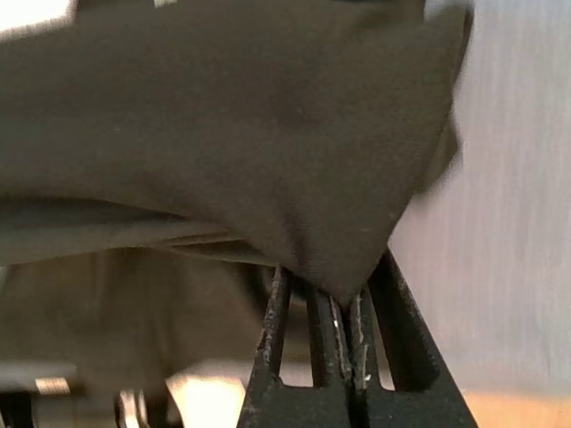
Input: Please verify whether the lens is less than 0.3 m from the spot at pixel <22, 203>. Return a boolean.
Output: True
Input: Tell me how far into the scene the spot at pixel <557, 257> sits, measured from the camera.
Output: 189 mm
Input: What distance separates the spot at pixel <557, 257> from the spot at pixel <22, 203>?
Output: 186 mm
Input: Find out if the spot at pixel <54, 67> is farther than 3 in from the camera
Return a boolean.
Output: True
